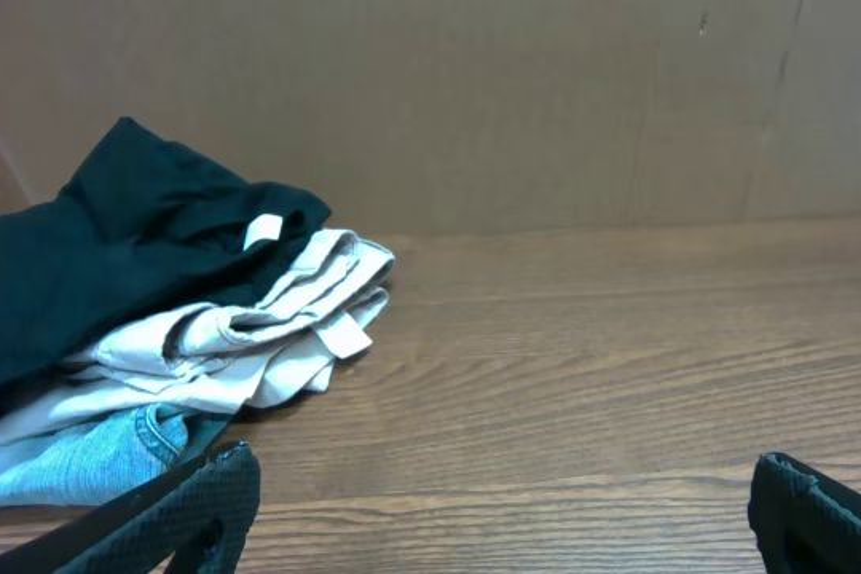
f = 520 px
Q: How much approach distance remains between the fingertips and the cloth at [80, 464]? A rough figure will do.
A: Around 5 inches forward.
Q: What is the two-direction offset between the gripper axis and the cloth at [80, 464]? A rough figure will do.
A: Move 9 inches left and 5 inches down.
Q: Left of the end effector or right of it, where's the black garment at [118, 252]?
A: Left.
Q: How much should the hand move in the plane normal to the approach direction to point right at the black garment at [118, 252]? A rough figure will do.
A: Go 10 inches left and 2 inches down.
